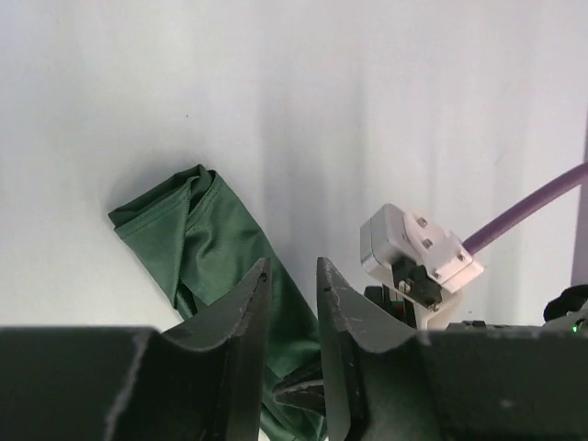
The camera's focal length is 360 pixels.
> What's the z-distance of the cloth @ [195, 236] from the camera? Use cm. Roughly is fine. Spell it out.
Twenty-three centimetres
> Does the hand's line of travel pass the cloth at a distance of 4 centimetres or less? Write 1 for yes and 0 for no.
0
